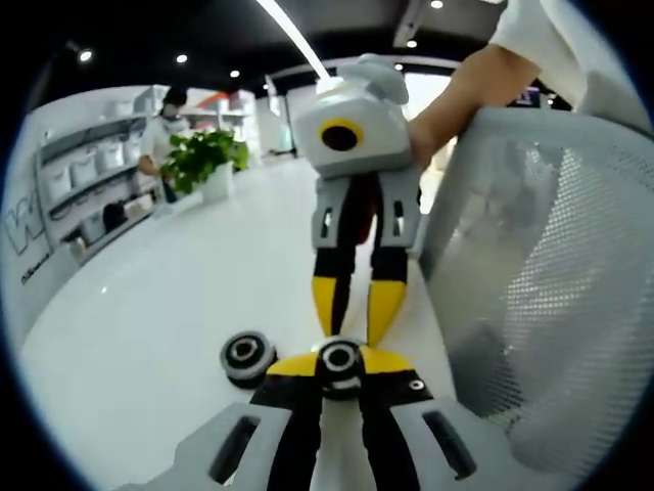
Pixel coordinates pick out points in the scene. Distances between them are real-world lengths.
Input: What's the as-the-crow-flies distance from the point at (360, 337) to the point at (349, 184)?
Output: ~4.6 in
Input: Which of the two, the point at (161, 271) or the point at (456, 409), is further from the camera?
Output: the point at (161, 271)
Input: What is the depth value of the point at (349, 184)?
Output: ~6.5 in
